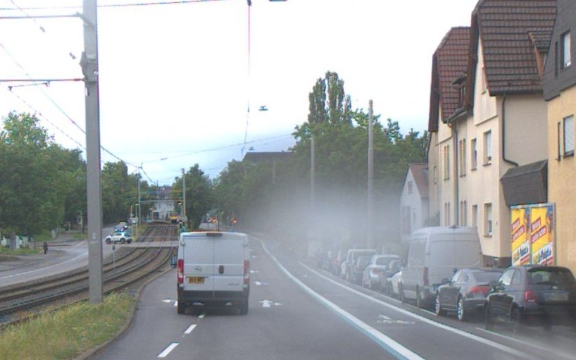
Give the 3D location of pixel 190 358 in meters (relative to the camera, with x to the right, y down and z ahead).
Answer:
(-1.55, 2.71, 17.90)

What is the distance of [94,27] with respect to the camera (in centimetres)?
2880

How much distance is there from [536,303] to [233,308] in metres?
9.87

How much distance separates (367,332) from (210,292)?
7048mm

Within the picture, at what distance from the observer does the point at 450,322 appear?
29271 millimetres

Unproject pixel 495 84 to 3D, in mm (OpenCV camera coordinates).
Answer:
(9141, -3984, 50744)

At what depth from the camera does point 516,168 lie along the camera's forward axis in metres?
49.2

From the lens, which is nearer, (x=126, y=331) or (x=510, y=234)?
(x=126, y=331)

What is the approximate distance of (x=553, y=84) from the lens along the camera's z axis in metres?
42.2

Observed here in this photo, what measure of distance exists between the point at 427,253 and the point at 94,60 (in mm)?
12855

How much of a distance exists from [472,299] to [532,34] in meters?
24.9

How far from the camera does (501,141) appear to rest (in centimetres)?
5078

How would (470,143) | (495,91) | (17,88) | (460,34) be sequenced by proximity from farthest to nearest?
1. (460,34)
2. (470,143)
3. (495,91)
4. (17,88)

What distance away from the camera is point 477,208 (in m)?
58.7

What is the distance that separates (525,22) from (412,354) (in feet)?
118

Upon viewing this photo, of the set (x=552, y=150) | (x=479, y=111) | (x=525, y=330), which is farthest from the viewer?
(x=479, y=111)

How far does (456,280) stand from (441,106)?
114ft

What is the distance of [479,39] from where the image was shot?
5477cm

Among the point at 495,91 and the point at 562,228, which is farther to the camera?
the point at 495,91

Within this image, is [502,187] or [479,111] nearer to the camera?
[502,187]

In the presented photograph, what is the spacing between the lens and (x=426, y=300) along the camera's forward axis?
3680cm

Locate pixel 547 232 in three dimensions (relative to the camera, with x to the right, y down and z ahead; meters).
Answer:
(9.77, 1.91, 43.04)

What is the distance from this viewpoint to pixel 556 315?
24.6 meters
